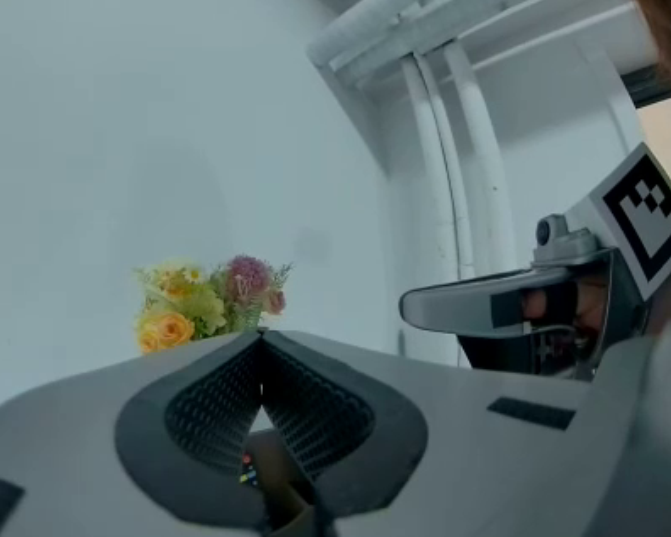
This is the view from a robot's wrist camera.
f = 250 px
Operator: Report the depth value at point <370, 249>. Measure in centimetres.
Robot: 110.7 centimetres
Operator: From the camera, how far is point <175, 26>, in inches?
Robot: 16.1 inches
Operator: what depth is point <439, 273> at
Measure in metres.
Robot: 0.949 metres
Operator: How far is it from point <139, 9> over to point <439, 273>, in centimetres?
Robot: 127.4 centimetres
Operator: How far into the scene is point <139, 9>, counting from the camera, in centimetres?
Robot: 31.8 centimetres
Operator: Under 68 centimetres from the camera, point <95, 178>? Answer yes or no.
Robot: yes
